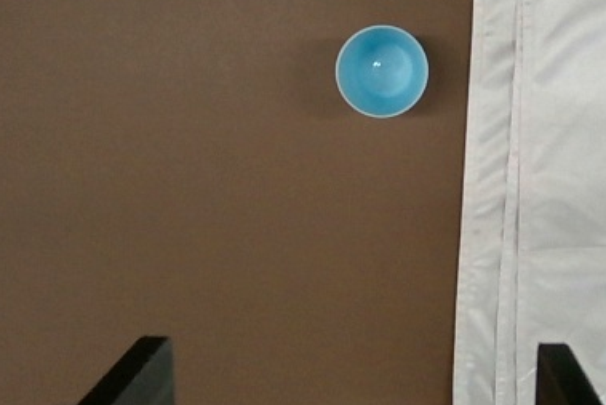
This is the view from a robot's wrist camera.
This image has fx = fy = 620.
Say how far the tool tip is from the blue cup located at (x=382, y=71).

17.7 inches.

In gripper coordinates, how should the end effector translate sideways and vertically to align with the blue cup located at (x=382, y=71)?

Left by 0.1 inches; up by 3.4 inches.

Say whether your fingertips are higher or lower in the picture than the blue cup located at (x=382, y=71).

Lower.

